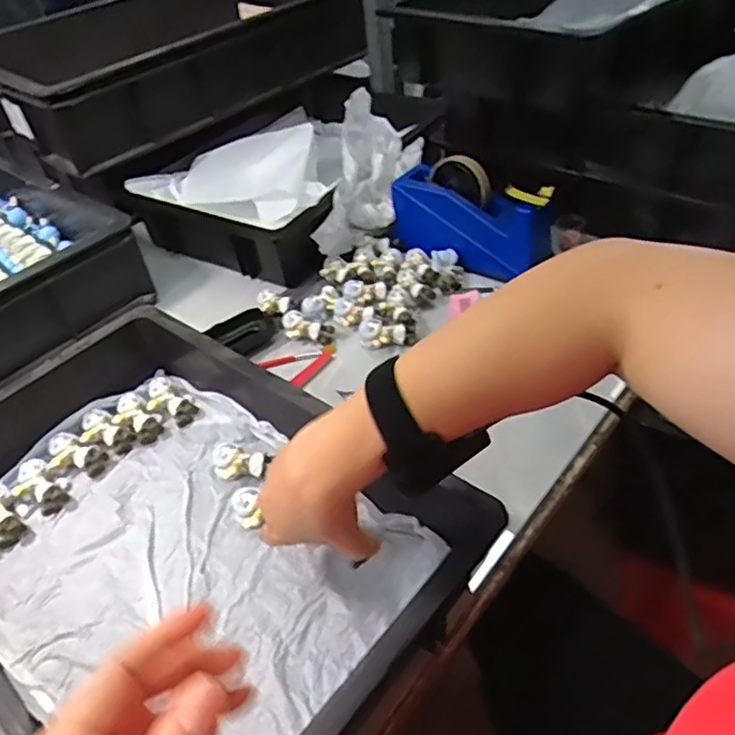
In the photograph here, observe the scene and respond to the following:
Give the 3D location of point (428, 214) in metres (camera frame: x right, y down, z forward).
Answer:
(0.071, -0.179, 0.734)

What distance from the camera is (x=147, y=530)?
53.4cm

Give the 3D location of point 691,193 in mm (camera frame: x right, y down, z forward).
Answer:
(315, -169, 607)

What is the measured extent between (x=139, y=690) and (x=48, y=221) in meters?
0.749

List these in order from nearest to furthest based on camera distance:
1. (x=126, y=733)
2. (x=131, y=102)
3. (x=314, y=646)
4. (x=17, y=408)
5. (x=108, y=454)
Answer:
(x=126, y=733) → (x=314, y=646) → (x=108, y=454) → (x=17, y=408) → (x=131, y=102)

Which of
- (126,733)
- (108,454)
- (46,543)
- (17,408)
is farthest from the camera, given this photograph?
(17,408)

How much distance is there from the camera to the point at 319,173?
0.907m

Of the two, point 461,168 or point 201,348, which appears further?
point 461,168

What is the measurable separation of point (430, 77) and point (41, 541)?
0.636 m

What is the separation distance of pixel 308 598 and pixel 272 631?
3.4cm

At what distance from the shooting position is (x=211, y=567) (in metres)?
0.501

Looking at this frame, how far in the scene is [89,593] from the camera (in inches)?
19.48

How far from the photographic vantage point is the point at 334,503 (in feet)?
1.192

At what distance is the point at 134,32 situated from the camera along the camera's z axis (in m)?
1.027

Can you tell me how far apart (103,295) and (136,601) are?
1.274 ft

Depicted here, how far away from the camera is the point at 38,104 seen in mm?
741

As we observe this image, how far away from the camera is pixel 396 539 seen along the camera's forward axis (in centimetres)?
48.9

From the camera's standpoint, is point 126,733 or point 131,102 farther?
point 131,102

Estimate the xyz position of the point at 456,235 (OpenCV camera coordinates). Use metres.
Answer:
(0.104, -0.153, 0.723)

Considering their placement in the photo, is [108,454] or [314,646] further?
[108,454]

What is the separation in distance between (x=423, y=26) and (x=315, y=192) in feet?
0.754

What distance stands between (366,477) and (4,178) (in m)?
0.793

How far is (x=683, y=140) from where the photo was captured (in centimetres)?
58.1
